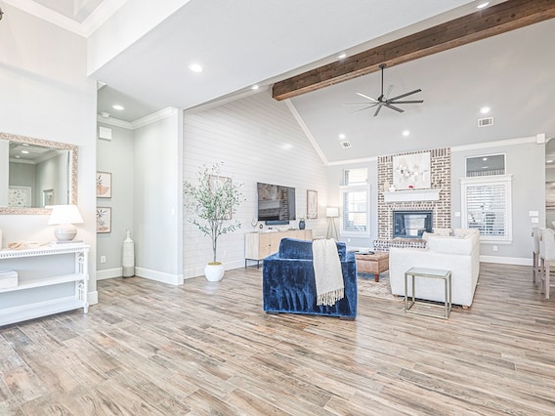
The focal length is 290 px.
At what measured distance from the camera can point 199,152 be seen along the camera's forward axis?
5.87 m

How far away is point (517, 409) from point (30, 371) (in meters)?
3.54

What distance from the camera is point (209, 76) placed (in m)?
4.04

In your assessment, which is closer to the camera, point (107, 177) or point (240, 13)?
point (240, 13)

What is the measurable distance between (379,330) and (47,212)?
4.31m

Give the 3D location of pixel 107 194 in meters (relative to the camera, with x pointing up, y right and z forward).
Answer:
(0.26, -3.27, 5.75)

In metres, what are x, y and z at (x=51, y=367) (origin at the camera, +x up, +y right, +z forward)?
(-1.31, -1.85, 2.46)

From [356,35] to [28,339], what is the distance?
15.2 feet

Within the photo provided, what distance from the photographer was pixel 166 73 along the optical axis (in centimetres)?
398

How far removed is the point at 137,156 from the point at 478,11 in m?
6.45

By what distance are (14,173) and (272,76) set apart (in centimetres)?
342

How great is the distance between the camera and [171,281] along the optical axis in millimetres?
5275

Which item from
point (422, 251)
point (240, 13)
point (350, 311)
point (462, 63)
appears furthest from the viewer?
point (462, 63)

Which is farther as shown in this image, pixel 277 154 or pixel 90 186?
pixel 277 154

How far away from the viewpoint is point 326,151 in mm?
9707

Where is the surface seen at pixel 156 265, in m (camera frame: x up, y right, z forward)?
(-1.09, -2.29, 5.62)

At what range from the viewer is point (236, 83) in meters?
4.25

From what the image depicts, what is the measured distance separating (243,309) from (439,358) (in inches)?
90.8

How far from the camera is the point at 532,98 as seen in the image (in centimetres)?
596

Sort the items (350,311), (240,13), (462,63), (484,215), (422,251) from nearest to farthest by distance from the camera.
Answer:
(240,13)
(350,311)
(422,251)
(462,63)
(484,215)

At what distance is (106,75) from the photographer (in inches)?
163

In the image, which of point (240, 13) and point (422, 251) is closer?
point (240, 13)

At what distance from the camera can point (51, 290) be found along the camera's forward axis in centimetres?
388
